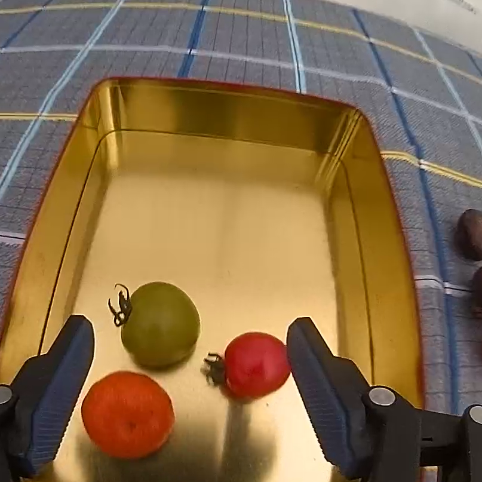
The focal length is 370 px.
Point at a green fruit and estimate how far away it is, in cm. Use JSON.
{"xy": [158, 316], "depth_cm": 15.3}
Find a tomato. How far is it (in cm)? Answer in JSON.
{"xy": [254, 367], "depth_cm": 14.8}
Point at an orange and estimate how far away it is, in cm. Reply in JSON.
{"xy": [125, 410], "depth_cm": 13.2}
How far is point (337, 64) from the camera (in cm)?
32.8
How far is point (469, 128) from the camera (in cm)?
29.6
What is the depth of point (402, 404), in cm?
6.8
